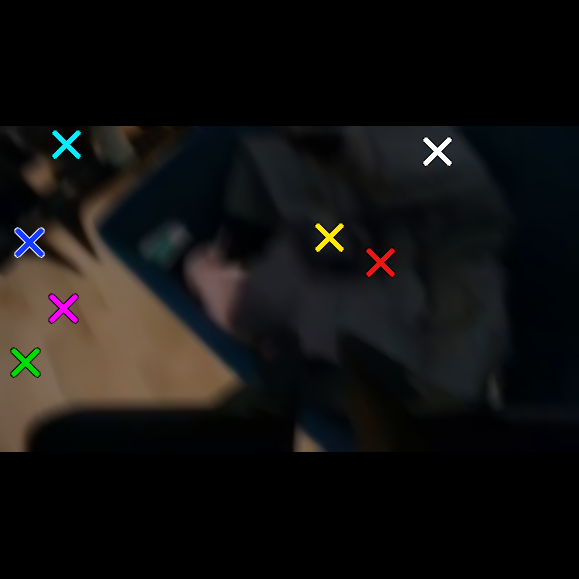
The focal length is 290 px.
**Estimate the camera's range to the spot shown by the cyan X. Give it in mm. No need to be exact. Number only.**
489

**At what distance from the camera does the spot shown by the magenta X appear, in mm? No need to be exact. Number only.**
528

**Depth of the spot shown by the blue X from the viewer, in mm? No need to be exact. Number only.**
345

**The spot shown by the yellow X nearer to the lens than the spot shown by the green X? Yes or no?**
Yes

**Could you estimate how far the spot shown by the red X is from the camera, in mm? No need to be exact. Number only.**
261

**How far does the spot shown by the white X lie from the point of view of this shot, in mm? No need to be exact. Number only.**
231

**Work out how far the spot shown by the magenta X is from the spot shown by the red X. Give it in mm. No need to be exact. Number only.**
563

